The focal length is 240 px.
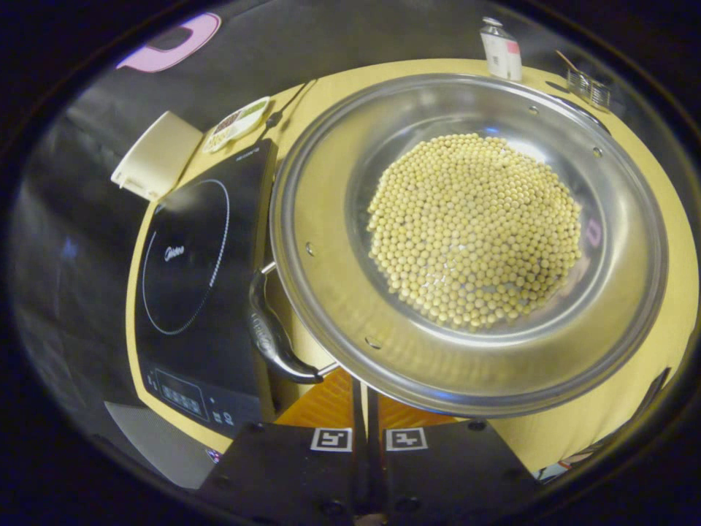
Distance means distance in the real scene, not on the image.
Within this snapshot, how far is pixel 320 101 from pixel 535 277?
418 mm

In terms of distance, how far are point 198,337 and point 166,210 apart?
238mm

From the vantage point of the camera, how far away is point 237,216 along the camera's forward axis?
0.196 m

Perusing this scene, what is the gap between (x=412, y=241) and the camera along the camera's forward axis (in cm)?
17.6

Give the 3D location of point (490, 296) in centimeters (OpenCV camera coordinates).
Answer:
(9.9, 2.6, 14.3)

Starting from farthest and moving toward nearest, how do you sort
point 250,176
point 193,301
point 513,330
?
1. point 250,176
2. point 193,301
3. point 513,330

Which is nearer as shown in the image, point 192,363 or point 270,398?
point 270,398

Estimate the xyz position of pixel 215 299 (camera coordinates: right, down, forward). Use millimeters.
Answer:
(-117, 34, 175)

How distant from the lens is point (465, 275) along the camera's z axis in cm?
15.3

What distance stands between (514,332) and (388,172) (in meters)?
0.182

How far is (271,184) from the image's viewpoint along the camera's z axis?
0.700 feet

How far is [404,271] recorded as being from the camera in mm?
173

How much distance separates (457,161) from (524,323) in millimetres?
160

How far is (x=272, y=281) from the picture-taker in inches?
8.32

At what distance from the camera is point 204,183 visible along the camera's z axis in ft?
0.789

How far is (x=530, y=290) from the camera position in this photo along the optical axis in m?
0.131

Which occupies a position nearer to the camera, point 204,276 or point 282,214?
point 282,214

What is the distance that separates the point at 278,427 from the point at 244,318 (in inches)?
4.34

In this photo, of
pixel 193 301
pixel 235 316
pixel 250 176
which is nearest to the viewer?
pixel 235 316

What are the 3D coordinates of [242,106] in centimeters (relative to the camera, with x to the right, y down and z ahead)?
(-27.6, -44.9, 41.4)

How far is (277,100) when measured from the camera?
373mm

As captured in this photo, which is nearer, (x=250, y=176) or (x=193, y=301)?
(x=193, y=301)

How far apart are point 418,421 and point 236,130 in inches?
20.37
